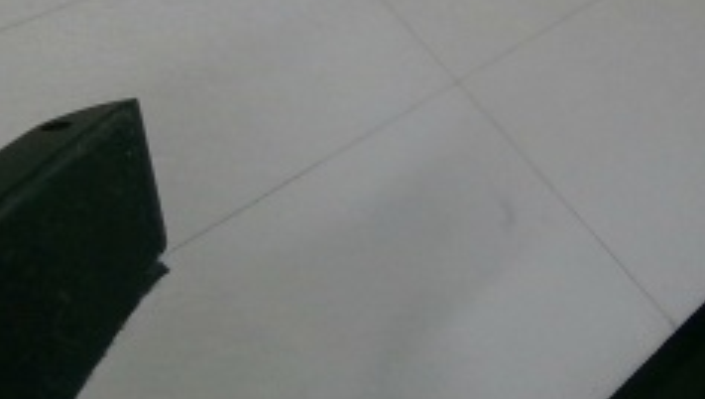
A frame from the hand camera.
depth reading for the spot at pixel (x=37, y=40) - 214mm.
camera depth of the spot at pixel (x=72, y=156) - 75mm.
depth of the spot at pixel (x=641, y=388) - 196mm.
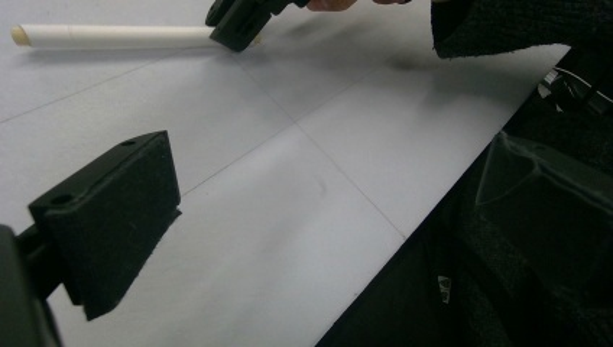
depth reading for the spot at pixel (x=317, y=109) - 229mm.
camera depth of the spot at pixel (x=152, y=204) - 78mm.
depth of the spot at pixel (x=236, y=249) - 172mm.
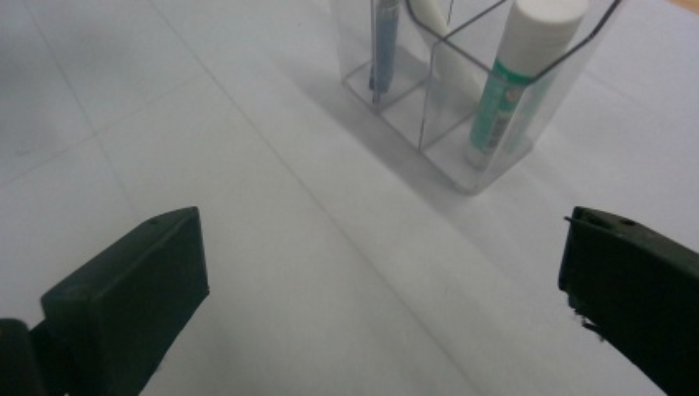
depth reading for the spot at pixel (x=287, y=213) - 212mm.
camera depth of the spot at pixel (x=526, y=137) - 190mm.
depth of the spot at pixel (x=558, y=221) - 195mm.
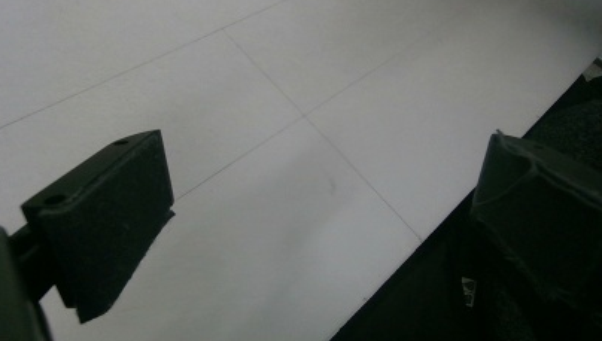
depth reading for the spot at pixel (x=347, y=236) - 185mm.
camera depth of the spot at pixel (x=213, y=191) - 183mm.
depth of the spot at pixel (x=122, y=12) - 228mm.
